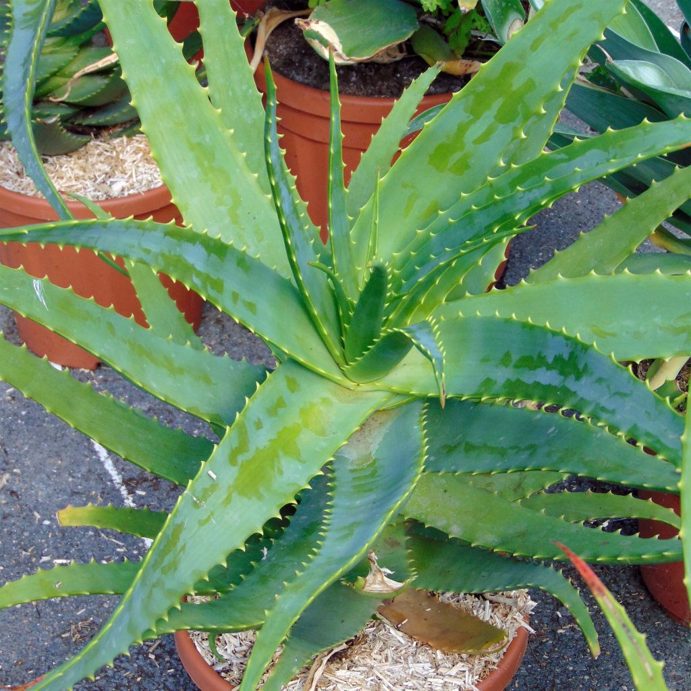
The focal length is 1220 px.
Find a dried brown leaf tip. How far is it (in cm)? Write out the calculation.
Location: (441, 625)
Opposite edges: (383, 604), (505, 645)
Size in the image = √((505 - 383)² + (645 - 604)²) = 129 px
Physical size ≈ 12.7 cm
Depth = focal length × physical size / size in the image = 1220 × 12.7 / 129 = 120.1 cm
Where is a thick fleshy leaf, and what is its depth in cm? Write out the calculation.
Location: (541, 378)
Opposite edges: (411, 353), (682, 420)
Size in the image = √((682 - 411)² + (420 - 353)²) = 279 px
Physical size ≈ 21.3 cm
Depth = focal length × physical size / size in the image = 1220 × 21.3 / 279 = 93.1 cm
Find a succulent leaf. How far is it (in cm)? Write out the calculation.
Location: (521, 526)
Opposite edges: (409, 499), (677, 559)
Size in the image = √((677 - 409)² + (559 - 499)²) = 275 px
Physical size ≈ 24.3 cm
Depth = focal length × physical size / size in the image = 1220 × 24.3 / 275 = 107.8 cm
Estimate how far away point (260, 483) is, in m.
0.95
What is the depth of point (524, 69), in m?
1.02
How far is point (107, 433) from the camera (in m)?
1.07
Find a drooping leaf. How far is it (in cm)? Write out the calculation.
Location: (534, 444)
Opposite edges: (426, 428), (675, 469)
Size in the image = √((675 - 426)² + (469 - 428)²) = 252 px
Physical size ≈ 21.0 cm
Depth = focal length × physical size / size in the image = 1220 × 21.0 / 252 = 101.7 cm
